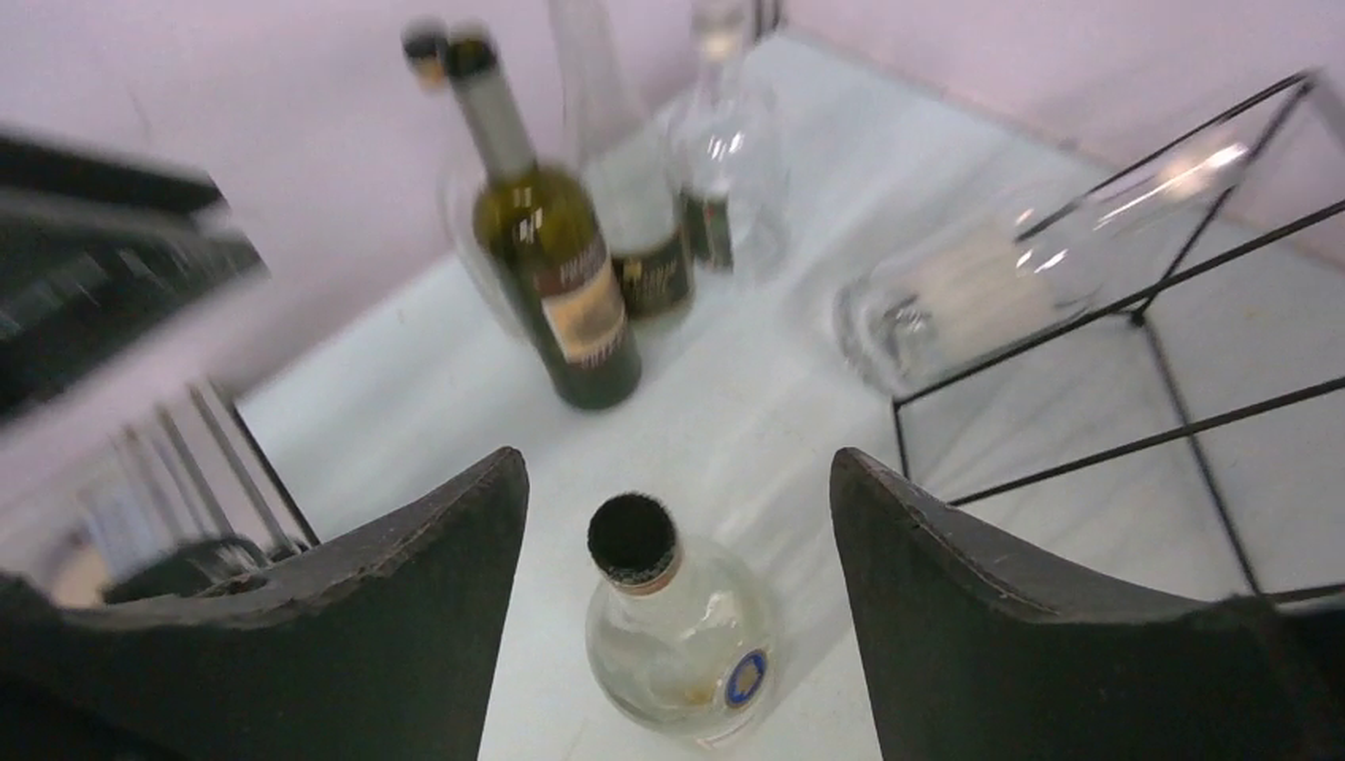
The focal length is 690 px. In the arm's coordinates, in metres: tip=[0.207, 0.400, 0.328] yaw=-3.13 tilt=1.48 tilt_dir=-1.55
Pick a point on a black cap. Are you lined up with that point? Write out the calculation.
Black cap: at (632, 531)
Going straight down, the gripper lands at: (734, 639)
Gap right in the picture ≈ -0.025 m
Gap up in the picture ≈ 0.013 m
Picture right, in the arm's axes = (cos(yaw), sin(yaw)) = (cos(-3.13), sin(-3.13)) = (-1.000, -0.012)
Picture up, in the arm's axes = (-sin(yaw), cos(yaw)) = (0.012, -1.000)
Move = gap right × picture right + gap up × picture up = -0.025 × (-1.000, -0.012) + 0.013 × (0.012, -1.000) = (0.025, -0.013) m
New position = tip + move = (0.207, 0.400) + (0.025, -0.013) = (0.232, 0.387) m
Length of the move = √(0.025² + (-0.013)²) = 0.028 m
Lined up (within 0.02 m)? 0.028 ≥ 0.02, so no
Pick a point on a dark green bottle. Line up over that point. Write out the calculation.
Dark green bottle: at (535, 222)
Going straight down, the gripper lands at: (734, 639)
Gap right in the picture ≈ -0.097 m
Gap up in the picture ≈ 0.221 m
Picture right, in the arm's axes = (cos(yaw), sin(yaw)) = (cos(-3.13), sin(-3.13)) = (-1.000, -0.012)
Picture up, in the arm's axes = (-sin(yaw), cos(yaw)) = (0.012, -1.000)
Move = gap right × picture right + gap up × picture up = -0.097 × (-1.000, -0.012) + 0.221 × (0.012, -1.000) = (0.100, -0.220) m
New position = tip + move = (0.207, 0.400) + (0.100, -0.220) = (0.307, 0.180) m
Length of the move = √(0.100² + (-0.220)²) = 0.242 m
Already lined up (within 0.02 m)? 0.242 ≥ 0.02, so no
